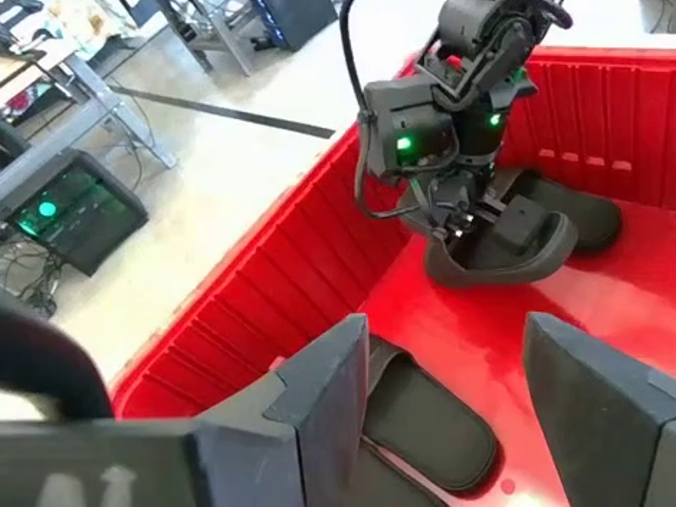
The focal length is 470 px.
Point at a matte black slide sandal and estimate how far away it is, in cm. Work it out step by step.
Pixel: (423, 425)
Edges: (398, 454), (443, 387)
Apparent size = √((443 - 398)² + (454 - 387)²) = 81 px
Real size ≈ 8.2 cm
Depth = focal length × real size / apparent size = 470 × 8.2 / 81 = 47.6 cm
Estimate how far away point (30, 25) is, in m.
2.501
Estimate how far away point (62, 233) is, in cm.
241.6
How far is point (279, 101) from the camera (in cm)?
295.0
